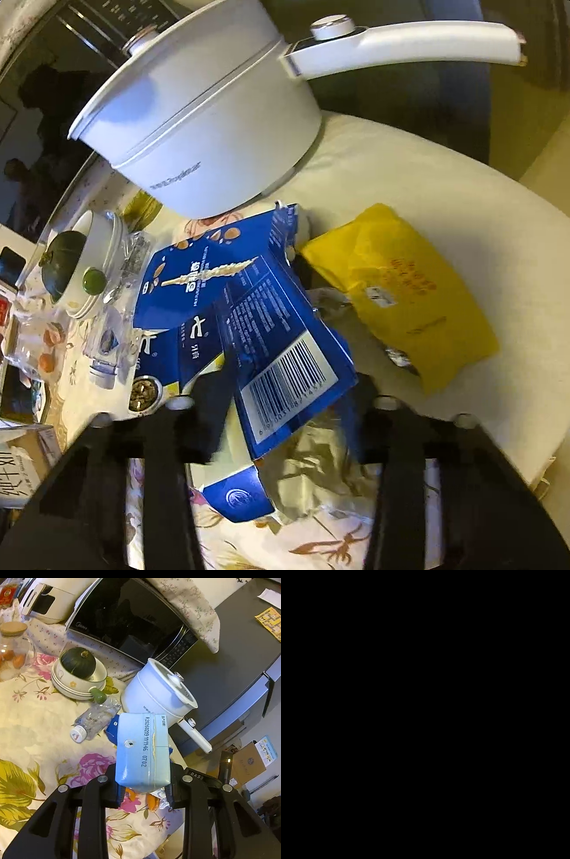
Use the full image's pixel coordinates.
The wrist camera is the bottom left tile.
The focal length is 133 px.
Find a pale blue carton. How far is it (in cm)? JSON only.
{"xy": [142, 748], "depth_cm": 8.4}
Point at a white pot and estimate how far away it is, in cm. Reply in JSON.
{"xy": [158, 694], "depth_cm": 36.5}
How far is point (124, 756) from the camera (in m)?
0.082
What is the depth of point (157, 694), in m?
0.367
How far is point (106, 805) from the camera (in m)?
0.067
